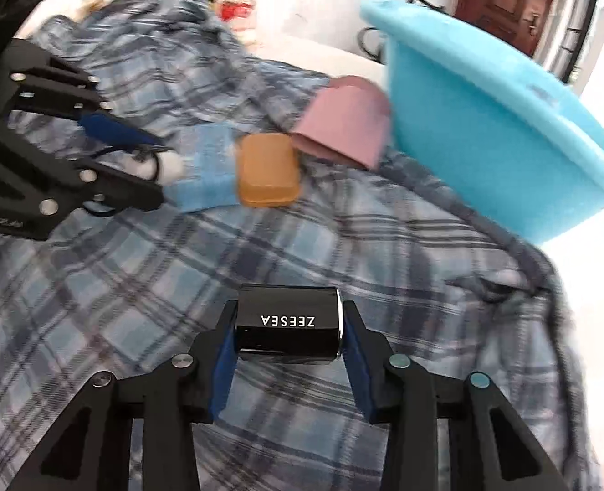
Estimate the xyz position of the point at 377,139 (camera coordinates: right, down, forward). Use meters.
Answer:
(0.054, -0.074, 0.183)

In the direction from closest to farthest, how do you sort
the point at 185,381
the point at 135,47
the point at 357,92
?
the point at 185,381
the point at 357,92
the point at 135,47

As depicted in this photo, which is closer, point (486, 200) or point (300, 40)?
point (486, 200)

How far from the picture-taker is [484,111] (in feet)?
0.368

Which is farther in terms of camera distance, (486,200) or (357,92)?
(357,92)

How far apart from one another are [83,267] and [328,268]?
153mm

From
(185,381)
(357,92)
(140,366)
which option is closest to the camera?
(185,381)

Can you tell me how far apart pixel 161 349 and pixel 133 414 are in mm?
61

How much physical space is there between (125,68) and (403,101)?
277 mm

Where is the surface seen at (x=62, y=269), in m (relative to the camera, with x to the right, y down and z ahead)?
(-0.146, 0.016, 0.124)

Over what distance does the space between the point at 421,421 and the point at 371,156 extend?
16.3 cm

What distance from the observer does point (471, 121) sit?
125mm

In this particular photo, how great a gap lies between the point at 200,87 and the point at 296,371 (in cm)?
28.5

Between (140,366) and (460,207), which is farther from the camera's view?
(460,207)

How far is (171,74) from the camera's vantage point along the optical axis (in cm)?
24.7

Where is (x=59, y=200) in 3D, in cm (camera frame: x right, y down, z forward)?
(-9.6, -1.7, 7.9)

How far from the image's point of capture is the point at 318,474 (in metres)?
0.090

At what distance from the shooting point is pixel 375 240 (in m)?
0.157

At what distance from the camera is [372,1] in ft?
0.505

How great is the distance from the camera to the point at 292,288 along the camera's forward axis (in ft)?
0.360

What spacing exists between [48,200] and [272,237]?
128 millimetres

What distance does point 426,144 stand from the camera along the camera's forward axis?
6.81 inches

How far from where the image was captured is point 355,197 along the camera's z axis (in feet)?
0.560
